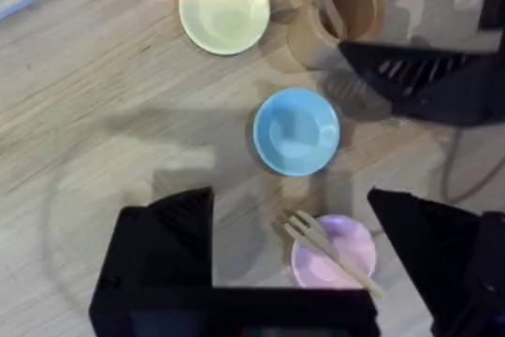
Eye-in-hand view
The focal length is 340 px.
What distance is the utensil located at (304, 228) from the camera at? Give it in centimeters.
roughly 30.5 cm

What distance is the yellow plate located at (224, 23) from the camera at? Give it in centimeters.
roughly 30.8 cm

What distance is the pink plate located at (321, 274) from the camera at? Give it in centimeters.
roughly 31.9 cm

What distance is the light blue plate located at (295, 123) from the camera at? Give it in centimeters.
roughly 31.5 cm

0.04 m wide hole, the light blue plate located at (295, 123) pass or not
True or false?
false

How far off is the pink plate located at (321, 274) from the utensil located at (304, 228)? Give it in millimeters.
roughly 51 mm

